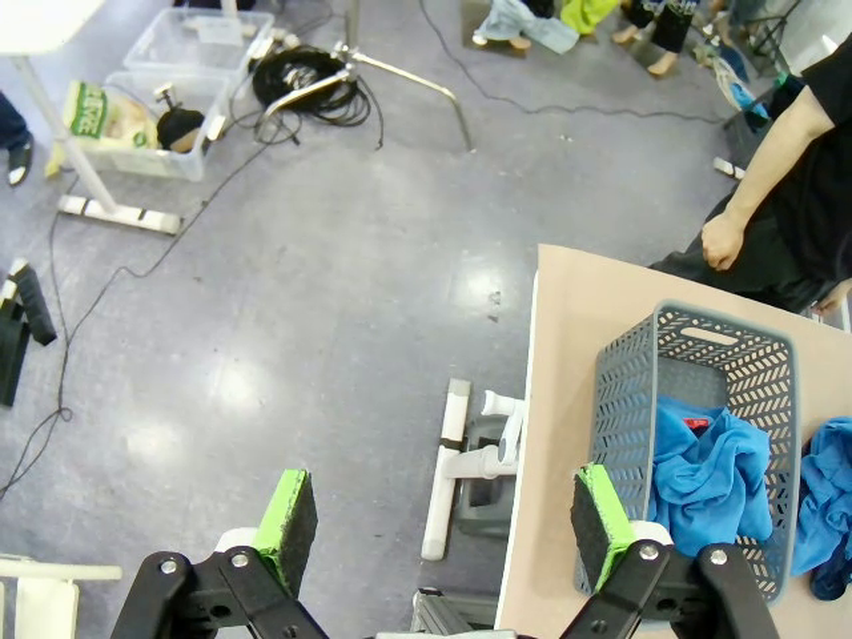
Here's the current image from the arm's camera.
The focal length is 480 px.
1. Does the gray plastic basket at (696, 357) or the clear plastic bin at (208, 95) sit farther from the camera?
The clear plastic bin
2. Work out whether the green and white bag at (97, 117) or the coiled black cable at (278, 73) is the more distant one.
The coiled black cable
